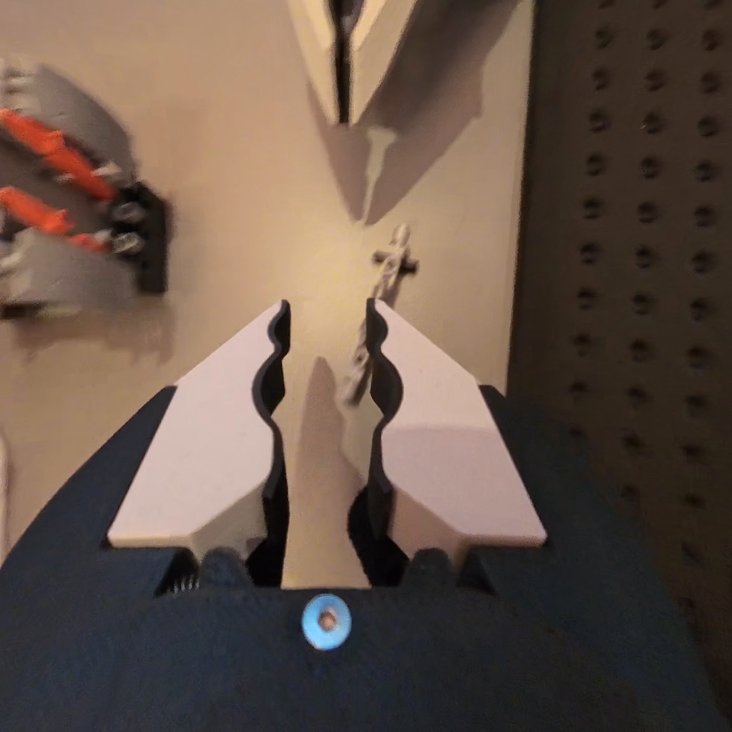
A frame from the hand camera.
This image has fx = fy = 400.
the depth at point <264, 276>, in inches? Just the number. 8.5
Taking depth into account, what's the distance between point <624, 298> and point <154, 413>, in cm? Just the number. 20.0
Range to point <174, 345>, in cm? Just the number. 21.5
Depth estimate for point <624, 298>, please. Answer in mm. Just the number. 192
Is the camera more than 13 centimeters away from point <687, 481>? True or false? true
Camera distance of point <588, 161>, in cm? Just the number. 19.5
